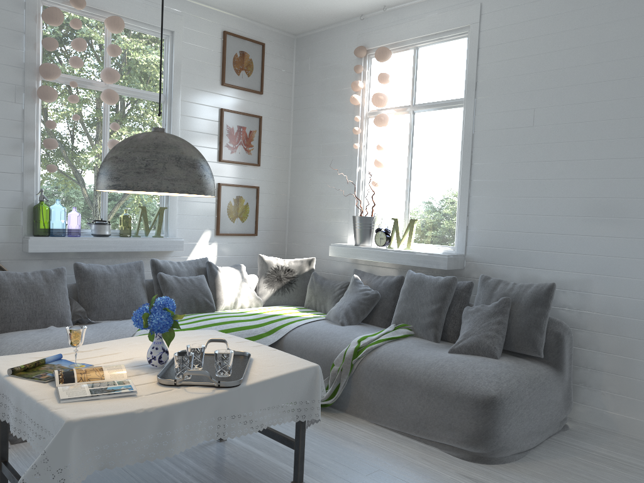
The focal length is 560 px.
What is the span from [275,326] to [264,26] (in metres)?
3.54

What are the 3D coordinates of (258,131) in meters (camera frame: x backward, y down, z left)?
(-6.47, -1.40, 0.74)

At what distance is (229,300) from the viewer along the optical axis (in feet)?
18.2

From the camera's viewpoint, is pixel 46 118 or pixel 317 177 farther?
pixel 317 177

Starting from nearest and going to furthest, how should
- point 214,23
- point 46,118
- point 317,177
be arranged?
point 46,118
point 214,23
point 317,177

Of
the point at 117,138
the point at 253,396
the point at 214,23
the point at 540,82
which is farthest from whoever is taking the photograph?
the point at 214,23

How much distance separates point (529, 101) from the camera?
4.69 metres

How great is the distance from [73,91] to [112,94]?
35 centimetres

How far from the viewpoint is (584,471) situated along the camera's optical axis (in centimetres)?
349

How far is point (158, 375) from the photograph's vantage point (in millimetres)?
2600

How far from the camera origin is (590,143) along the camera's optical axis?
14.3 ft

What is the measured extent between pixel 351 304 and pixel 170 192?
2.84m

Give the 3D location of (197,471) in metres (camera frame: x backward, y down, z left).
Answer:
(-3.24, 1.28, 0.72)

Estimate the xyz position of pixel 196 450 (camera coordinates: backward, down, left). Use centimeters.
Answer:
(-352, 126, 79)

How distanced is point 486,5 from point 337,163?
2.21 m

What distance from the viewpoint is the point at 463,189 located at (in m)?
5.14

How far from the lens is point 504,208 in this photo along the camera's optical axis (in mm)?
4870

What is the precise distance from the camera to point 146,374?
270 centimetres

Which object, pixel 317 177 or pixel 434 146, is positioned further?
pixel 317 177

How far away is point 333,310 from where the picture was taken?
5.19 metres

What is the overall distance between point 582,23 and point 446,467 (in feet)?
11.5

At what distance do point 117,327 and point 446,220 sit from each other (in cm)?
311

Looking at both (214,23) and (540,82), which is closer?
(540,82)
